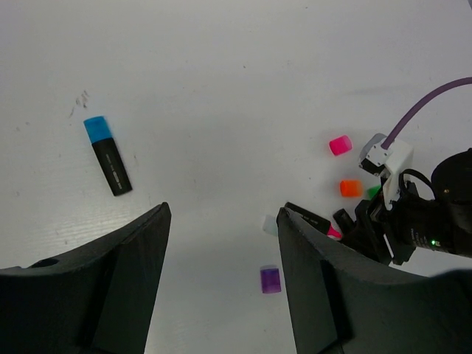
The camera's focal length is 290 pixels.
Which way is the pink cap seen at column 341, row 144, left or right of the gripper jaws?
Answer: right
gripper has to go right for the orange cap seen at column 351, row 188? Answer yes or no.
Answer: yes
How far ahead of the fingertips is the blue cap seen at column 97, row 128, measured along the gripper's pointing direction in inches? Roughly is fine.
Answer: 8 in
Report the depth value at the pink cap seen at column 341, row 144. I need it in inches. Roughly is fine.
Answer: 19 in
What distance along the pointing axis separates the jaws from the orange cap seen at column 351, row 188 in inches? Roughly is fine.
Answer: 8 in
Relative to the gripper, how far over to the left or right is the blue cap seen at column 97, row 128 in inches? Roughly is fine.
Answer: 7 in to the left
